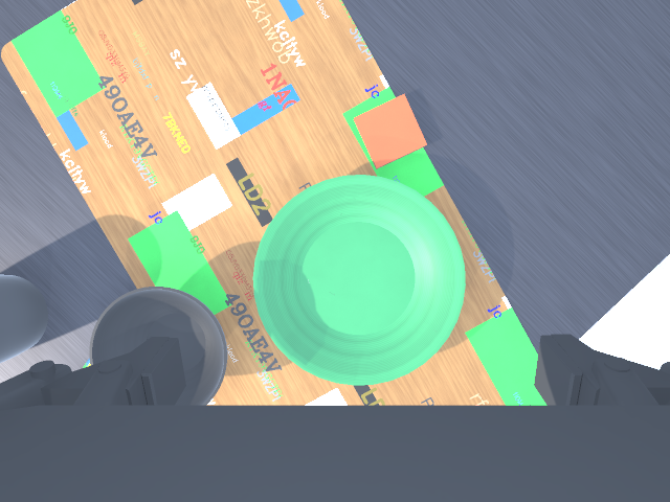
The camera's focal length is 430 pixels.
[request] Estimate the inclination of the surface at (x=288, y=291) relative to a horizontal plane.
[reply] 27 degrees
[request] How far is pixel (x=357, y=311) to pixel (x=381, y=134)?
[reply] 5.9 in
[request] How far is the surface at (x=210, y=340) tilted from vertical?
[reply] 47 degrees
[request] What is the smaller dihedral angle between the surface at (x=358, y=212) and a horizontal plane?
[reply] 25 degrees
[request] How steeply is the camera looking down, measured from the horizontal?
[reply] 86 degrees
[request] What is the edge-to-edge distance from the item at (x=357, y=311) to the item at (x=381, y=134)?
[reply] 0.7 in
